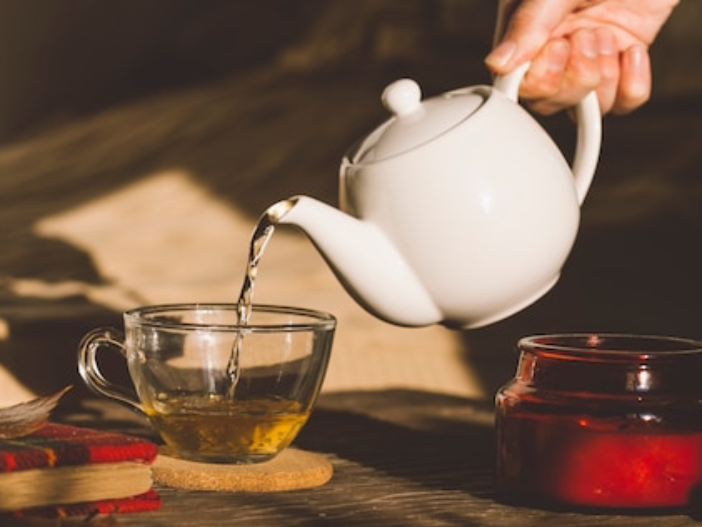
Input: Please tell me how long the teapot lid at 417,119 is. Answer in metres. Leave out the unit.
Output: 0.08
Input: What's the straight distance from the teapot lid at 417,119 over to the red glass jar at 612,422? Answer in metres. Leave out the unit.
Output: 0.20
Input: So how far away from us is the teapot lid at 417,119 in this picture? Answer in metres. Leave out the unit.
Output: 1.34
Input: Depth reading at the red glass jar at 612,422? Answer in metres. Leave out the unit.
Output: 1.28
